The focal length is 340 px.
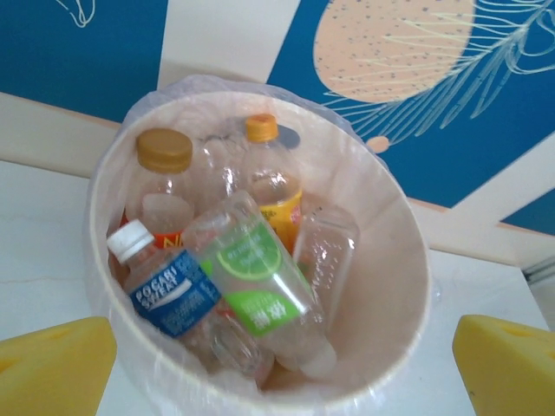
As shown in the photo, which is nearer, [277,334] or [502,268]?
[277,334]

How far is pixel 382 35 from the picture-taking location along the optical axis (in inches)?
14.67

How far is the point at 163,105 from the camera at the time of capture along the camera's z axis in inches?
10.55

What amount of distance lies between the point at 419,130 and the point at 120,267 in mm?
422

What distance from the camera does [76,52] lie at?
0.381 metres

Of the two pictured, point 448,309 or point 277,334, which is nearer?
point 277,334

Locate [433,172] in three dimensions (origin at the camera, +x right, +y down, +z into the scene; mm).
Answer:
(255, -57, 557)

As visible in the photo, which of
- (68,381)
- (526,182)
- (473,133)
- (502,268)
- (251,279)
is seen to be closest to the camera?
(68,381)

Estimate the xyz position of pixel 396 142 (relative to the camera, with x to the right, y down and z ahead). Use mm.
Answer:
(175, -96, 501)

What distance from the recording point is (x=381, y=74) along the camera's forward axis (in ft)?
1.350

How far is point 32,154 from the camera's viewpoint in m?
0.504

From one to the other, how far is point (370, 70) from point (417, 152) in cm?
17.0

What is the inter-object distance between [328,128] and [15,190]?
455 millimetres

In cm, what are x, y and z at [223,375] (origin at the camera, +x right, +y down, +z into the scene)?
(-2.9, 8.9, 18.0)

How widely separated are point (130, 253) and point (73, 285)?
0.848 ft

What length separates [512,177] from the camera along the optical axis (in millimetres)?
569

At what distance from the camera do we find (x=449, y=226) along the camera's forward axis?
0.689 m

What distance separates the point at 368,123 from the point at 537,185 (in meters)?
0.357

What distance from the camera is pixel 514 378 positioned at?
0.237 ft

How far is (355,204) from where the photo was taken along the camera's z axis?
36.6 centimetres

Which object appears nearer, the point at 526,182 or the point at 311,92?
the point at 311,92

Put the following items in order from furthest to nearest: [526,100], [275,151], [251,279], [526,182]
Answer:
[526,182] → [526,100] → [275,151] → [251,279]

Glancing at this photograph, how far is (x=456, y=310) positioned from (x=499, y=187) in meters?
0.256
